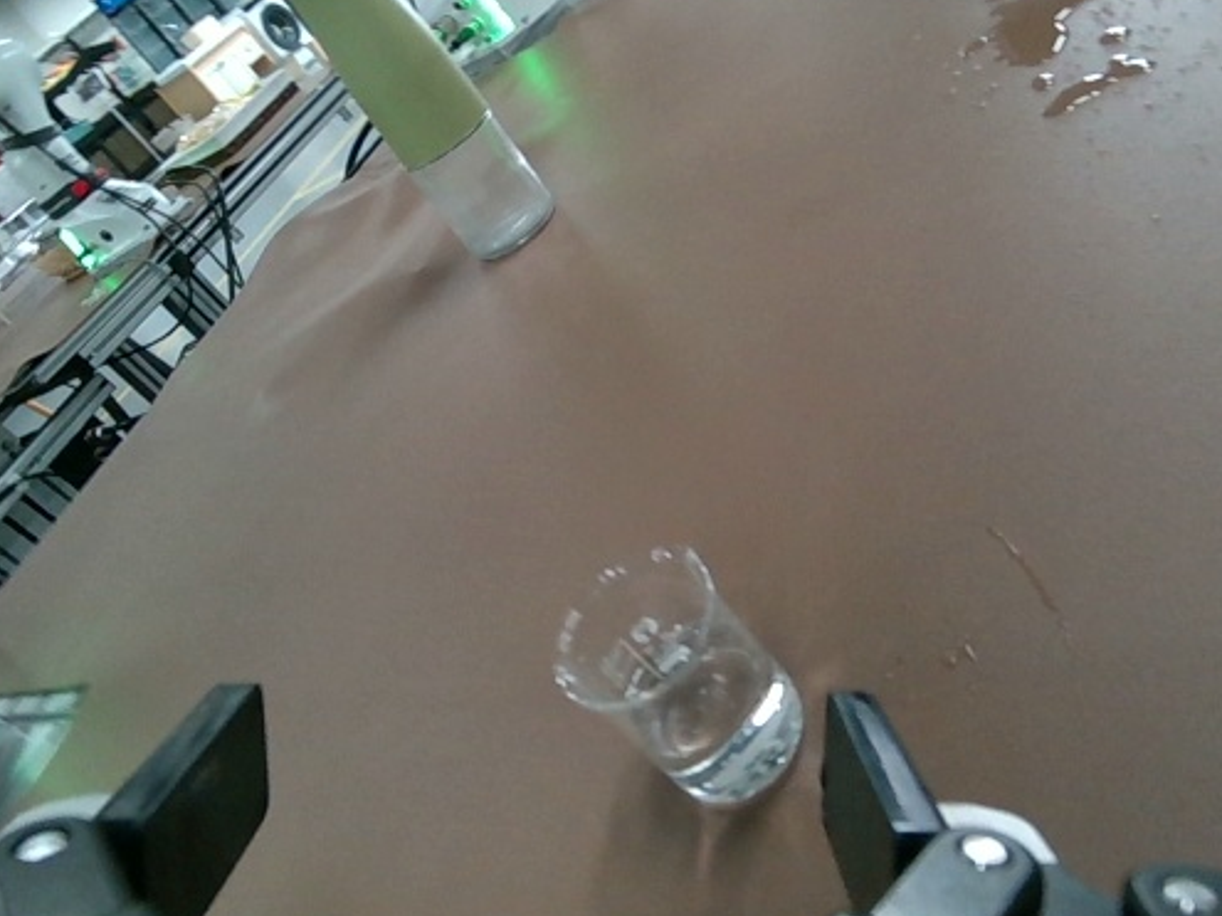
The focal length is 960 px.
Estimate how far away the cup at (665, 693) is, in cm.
26.2
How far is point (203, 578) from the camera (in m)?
0.549
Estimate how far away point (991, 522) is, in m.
0.285
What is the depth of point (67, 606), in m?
0.631
